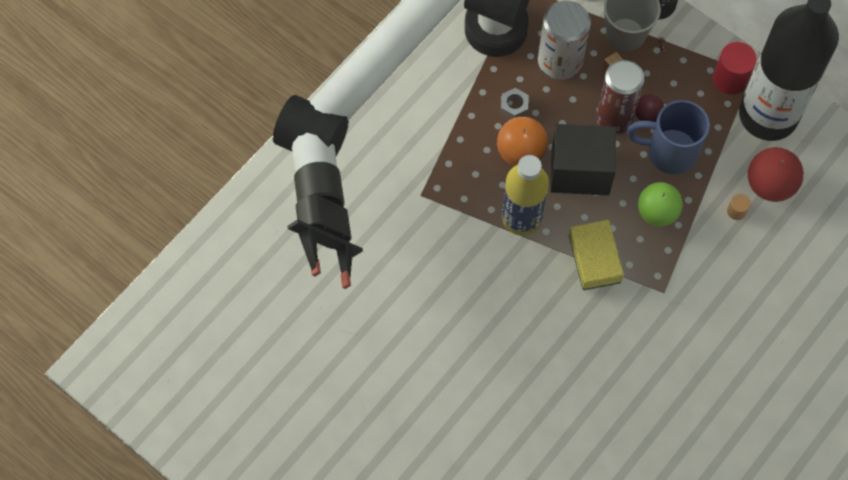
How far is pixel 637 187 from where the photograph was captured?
2197mm

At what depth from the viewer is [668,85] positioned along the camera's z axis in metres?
2.258

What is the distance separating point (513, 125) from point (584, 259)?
21.5 cm

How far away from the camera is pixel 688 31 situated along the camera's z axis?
2.295m

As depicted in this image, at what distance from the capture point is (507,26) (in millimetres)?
2236

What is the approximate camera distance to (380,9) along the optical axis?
320.6cm

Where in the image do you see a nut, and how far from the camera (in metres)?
(517,97), 2.239 metres

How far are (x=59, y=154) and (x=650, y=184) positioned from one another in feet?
4.523

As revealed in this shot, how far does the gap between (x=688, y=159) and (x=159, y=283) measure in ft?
2.497

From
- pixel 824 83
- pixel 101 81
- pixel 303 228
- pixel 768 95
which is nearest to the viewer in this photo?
pixel 303 228

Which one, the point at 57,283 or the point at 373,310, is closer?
the point at 373,310

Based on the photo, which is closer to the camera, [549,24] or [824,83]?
[549,24]

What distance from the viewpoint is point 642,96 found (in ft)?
7.263

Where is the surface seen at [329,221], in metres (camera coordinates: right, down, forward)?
(-0.120, -0.023, 1.951)

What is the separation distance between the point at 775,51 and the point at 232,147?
53.48 inches

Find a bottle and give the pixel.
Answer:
(789, 70)

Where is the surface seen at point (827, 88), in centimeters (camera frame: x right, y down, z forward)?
(75.2, -28.2, 286.4)

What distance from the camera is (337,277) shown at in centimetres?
214.8

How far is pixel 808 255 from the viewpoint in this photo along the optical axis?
215.9 centimetres
